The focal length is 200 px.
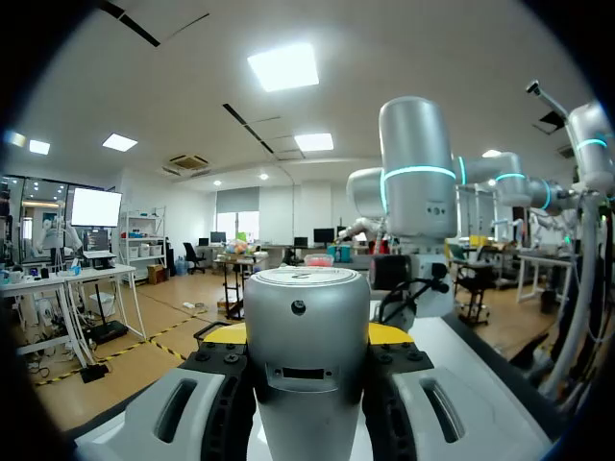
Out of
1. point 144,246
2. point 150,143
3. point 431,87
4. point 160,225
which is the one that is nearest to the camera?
point 431,87

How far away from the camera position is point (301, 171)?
4537 mm

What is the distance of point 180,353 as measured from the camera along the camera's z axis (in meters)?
1.289

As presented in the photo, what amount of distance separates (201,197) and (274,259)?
9.327 ft

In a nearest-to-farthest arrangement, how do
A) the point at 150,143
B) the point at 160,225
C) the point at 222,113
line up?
the point at 222,113 < the point at 150,143 < the point at 160,225

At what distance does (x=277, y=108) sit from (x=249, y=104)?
0.365m

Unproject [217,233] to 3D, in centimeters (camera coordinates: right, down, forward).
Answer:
(-261.8, -10.6, 521.1)

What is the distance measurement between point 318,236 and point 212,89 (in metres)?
3.819

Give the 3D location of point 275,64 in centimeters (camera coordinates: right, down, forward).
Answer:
(-33.8, -158.2, 133.5)

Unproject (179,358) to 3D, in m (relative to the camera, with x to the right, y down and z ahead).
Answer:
(-1.123, 1.023, 1.216)

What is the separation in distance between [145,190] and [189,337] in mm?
3888

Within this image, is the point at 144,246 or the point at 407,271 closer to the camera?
the point at 407,271

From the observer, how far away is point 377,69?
4.681 ft

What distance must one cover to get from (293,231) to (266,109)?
3.261 meters

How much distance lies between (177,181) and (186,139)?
221.0 cm

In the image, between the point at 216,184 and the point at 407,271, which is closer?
the point at 407,271

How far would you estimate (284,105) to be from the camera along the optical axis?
6.977ft

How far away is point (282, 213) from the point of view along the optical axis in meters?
5.096

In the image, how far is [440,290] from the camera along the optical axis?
179mm

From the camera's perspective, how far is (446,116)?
197.3cm

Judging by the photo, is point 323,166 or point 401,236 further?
point 323,166

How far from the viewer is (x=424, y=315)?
0.644 ft

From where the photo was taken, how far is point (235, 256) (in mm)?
2228
